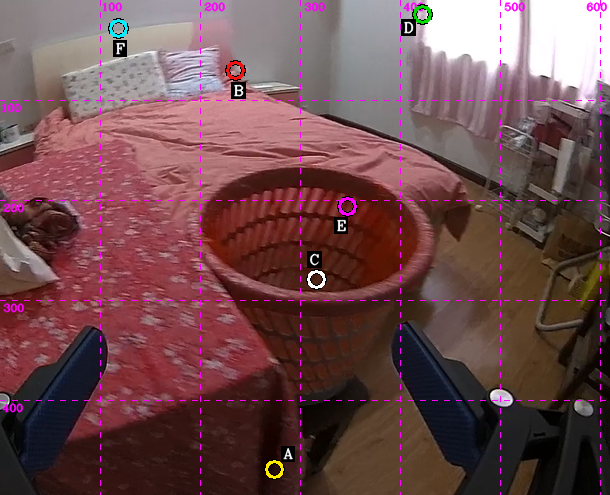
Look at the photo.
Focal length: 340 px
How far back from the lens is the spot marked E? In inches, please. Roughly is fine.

19 inches

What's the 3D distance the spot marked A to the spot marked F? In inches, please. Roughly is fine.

99 inches

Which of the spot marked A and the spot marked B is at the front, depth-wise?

The spot marked A

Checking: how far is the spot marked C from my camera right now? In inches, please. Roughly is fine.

22 inches

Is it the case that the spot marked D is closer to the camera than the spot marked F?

Nope

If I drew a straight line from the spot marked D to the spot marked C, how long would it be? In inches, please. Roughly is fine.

96 inches

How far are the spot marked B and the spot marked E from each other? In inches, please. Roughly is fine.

88 inches

